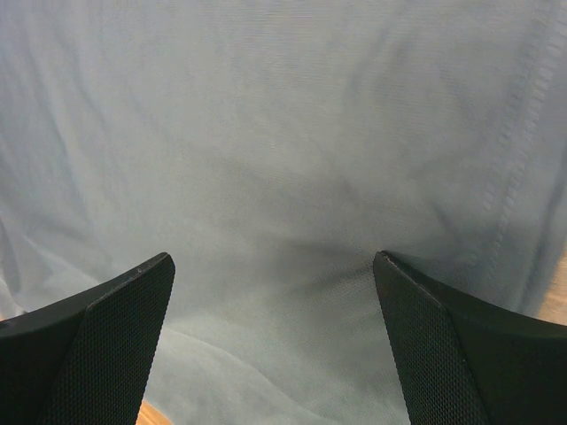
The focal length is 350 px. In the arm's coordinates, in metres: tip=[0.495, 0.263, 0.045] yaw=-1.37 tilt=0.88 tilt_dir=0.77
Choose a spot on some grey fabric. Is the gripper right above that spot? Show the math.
Grey fabric: pixel (270, 142)
Spot straight below the gripper: (301, 247)
Error right in the image ≈ -0.017 m
Error up in the image ≈ 0.050 m
Image right, in the arm's axes = (cos(yaw), sin(yaw)) = (cos(-1.37), sin(-1.37)) = (0.199, -0.980)
Image up, in the arm's axes = (-sin(yaw), cos(yaw)) = (0.980, 0.199)
Move = error right × image right + error up × image up = -0.017 × (0.199, -0.980) + 0.050 × (0.980, 0.199) = (0.046, 0.027) m
Goal = tip + move = (0.495, 0.263) + (0.046, 0.027) = (0.541, 0.290) m
Length of the move = √(0.046² + 0.027²) = 0.053 m
Lined up (within 0.02 m)? 0.053 ≥ 0.02, so no
